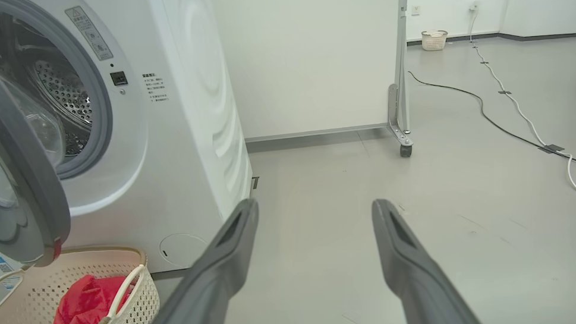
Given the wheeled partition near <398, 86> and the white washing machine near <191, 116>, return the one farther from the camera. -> It would be the wheeled partition.
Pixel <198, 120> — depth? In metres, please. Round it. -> Its depth is about 0.54 metres.
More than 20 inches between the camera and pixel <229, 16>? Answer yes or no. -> Yes
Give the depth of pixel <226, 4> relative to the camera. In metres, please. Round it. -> The depth is 0.91 metres.
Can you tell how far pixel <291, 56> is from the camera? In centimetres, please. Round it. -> About 99 centimetres.
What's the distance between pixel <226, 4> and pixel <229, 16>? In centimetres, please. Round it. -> ~3 centimetres
